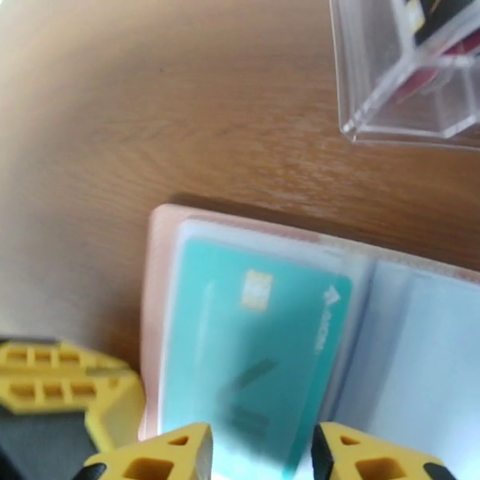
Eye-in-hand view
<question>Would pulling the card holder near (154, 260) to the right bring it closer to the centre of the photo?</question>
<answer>yes</answer>
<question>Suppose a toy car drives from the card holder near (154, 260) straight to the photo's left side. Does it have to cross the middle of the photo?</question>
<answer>no</answer>
